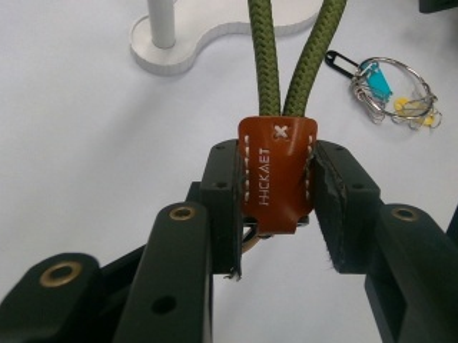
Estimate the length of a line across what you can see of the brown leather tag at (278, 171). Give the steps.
Physical span ~ 3.8 cm
Edges: (278, 116), (278, 233)
Apparent span = 233 - 116 = 117 px
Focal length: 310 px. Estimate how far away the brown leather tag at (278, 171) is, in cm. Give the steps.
Depth = focal length * physical span / apparent span = 310 * 3.8 / 117 = 10.1 cm
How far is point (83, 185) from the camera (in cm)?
23.9
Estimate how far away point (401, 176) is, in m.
0.308
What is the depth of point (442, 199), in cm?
31.2
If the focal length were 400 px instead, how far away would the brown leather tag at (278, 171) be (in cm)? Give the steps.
Depth = focal length * physical span / apparent span = 400 * 3.8 / 117 = 13.0 cm
